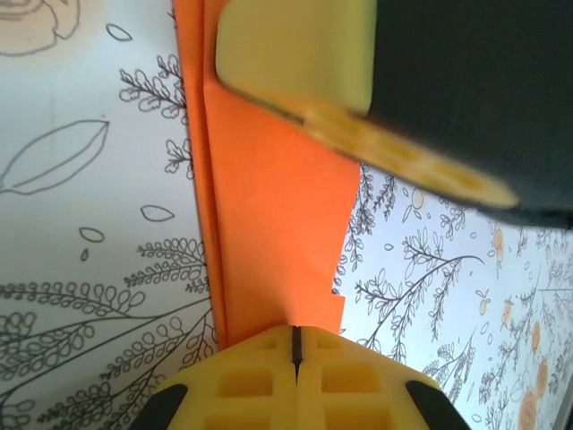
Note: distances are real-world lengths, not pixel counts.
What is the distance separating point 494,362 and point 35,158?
0.236m

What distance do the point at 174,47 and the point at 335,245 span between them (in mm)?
70

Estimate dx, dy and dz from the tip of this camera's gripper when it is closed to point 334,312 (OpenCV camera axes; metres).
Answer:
(0.012, -0.004, 0.016)

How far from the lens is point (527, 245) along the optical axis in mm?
241

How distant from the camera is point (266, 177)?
0.090 m

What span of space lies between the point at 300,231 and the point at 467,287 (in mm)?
121

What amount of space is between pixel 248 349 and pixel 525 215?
0.065 meters

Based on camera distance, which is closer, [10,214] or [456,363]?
[10,214]

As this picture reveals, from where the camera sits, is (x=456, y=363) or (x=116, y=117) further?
(x=456, y=363)

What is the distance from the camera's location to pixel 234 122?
0.084 meters

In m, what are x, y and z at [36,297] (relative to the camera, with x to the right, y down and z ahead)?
(-0.045, 0.014, 0.061)

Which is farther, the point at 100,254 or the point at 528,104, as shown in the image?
the point at 100,254

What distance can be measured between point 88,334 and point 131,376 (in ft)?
0.042

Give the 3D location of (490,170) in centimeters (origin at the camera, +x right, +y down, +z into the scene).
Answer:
(2.7, -0.6, 4.7)

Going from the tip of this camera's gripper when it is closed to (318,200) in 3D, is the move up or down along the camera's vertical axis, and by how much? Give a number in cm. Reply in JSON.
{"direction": "up", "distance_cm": 3.9}

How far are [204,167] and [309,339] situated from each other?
47 millimetres

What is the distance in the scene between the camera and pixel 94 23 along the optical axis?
0.067 m

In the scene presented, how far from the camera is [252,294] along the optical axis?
89mm

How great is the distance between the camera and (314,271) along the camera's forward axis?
10.3 centimetres

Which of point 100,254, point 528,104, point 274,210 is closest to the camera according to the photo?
point 528,104

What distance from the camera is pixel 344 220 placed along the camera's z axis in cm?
11.3

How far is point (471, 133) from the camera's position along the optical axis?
4.6cm

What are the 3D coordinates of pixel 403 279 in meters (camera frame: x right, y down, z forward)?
(0.045, 0.025, 0.137)

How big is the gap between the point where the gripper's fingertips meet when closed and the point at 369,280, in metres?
0.041

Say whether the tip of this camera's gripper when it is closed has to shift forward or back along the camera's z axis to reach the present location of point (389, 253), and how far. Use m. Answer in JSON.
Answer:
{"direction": "forward", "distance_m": 0.038}

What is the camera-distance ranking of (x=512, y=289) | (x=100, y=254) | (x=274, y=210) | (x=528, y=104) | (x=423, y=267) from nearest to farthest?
(x=528, y=104), (x=100, y=254), (x=274, y=210), (x=423, y=267), (x=512, y=289)

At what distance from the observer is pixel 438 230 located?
156mm
